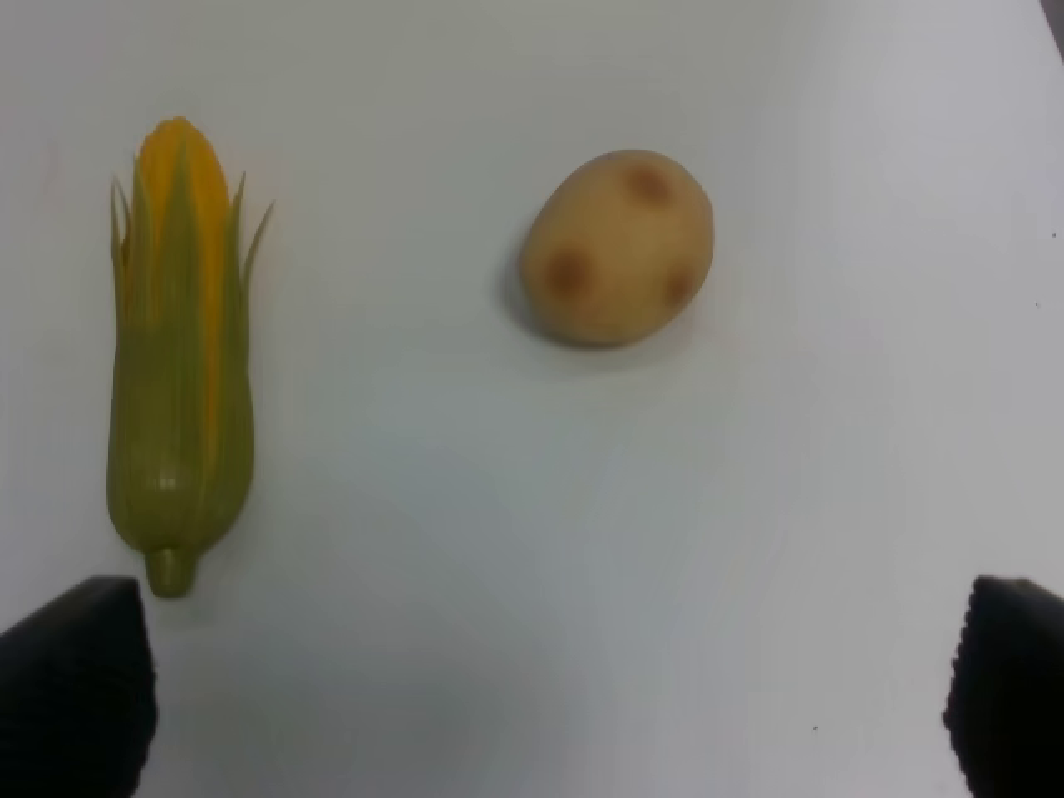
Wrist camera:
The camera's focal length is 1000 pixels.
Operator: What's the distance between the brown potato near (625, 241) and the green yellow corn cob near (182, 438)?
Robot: ~0.167 m
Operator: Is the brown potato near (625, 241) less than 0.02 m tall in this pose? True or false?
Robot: false
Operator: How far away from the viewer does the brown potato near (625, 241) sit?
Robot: Maybe 0.349 m.
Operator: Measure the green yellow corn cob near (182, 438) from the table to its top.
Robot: Its top is 0.045 m up.
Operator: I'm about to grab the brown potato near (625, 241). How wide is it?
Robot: I'd estimate 0.075 m.
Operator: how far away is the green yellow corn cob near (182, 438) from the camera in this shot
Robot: Somewhere near 0.346 m.
